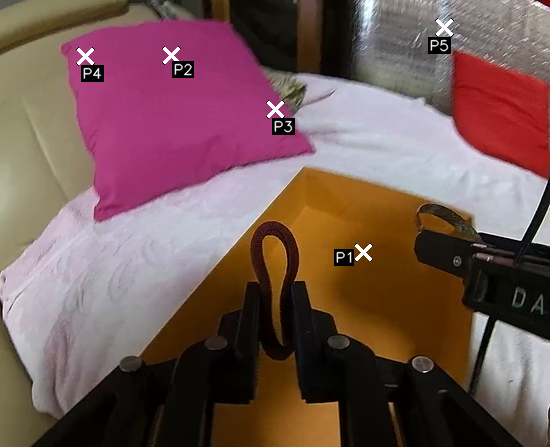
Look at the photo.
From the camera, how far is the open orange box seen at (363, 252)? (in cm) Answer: 29
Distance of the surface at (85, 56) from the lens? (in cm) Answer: 32
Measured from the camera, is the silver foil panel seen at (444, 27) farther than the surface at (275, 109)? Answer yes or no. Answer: yes
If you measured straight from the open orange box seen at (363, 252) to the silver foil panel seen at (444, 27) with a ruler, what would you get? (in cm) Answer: 94
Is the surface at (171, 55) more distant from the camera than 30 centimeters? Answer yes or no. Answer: yes
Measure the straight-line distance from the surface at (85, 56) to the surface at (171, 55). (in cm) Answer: 16
